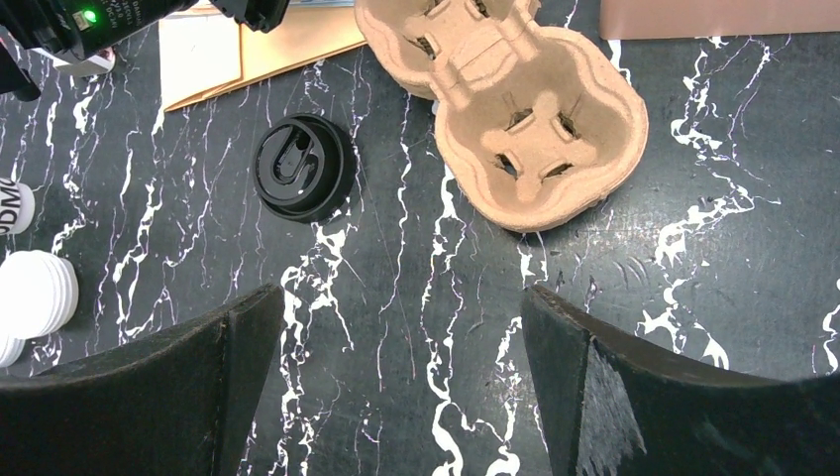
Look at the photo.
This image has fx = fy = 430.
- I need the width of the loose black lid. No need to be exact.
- about 8 centimetres
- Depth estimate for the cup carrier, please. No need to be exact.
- about 27 centimetres
